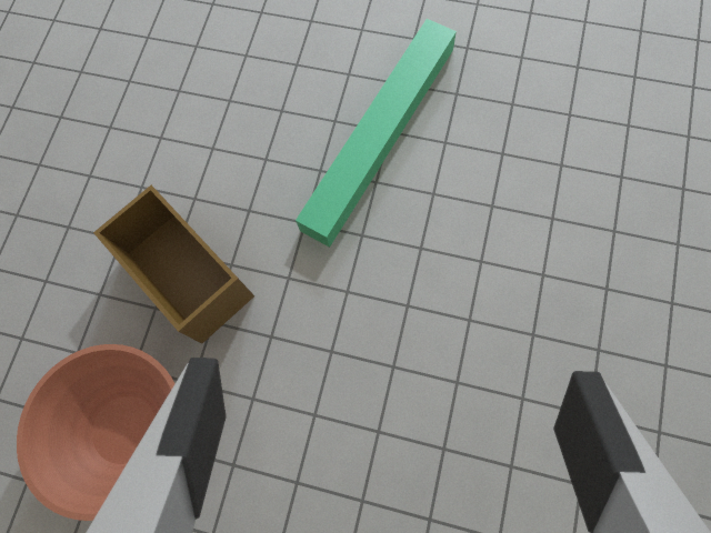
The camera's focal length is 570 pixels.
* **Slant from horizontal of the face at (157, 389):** 51 deg
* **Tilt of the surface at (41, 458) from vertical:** 35 deg
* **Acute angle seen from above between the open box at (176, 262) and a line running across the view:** 46 deg
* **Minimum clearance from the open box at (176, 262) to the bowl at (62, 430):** 0.017 metres
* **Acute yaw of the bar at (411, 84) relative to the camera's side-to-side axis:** 60 deg
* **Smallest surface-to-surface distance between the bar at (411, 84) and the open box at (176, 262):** 0.044 metres
